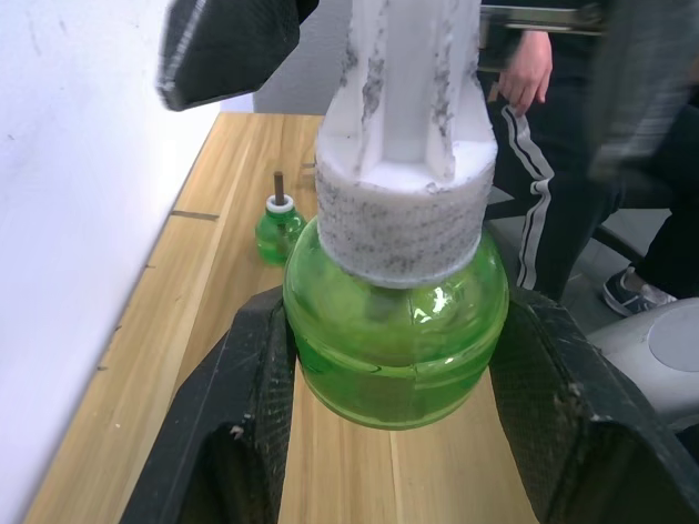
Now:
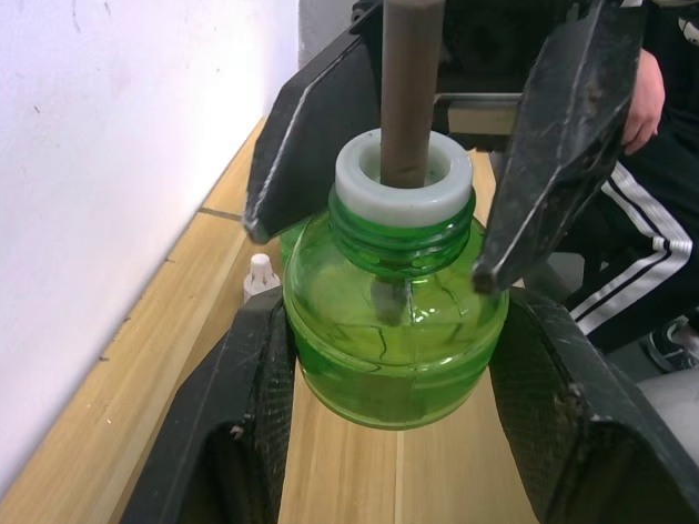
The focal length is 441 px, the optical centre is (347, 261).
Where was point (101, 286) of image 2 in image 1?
[90, 300]
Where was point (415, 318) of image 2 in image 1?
moved
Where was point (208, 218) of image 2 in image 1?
[181, 220]
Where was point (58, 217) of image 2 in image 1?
[43, 238]
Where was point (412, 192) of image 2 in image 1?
moved
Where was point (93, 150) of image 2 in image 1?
[67, 169]
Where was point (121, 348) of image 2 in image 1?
[117, 355]
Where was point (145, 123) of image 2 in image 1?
[112, 135]
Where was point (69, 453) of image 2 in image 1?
[84, 460]
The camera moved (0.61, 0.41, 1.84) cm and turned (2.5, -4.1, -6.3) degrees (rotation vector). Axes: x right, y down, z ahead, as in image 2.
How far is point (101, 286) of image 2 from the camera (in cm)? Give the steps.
Same point in image 1: (90, 300)
Lens distortion: small
Corrected for the turn = (90, 300) rotated by (-2.5, 4.1, 6.3) degrees = (126, 292)
Disparity in x = 126 - 101 = 25 px
Pixels from centre = 126 - 347 = -221 px
Depth = (focal length × move right - pixels from centre × move ahead) / disparity = (441 × 0.61 - (-221) × 1.84) / 25 = (269.01 - (-406.64)) / 25 = 675.65 / 25 = 27.0 cm
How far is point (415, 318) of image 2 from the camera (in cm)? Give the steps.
Same point in image 1: it moved, so can't triangulate
Estimated depth ≈ 6.9 cm
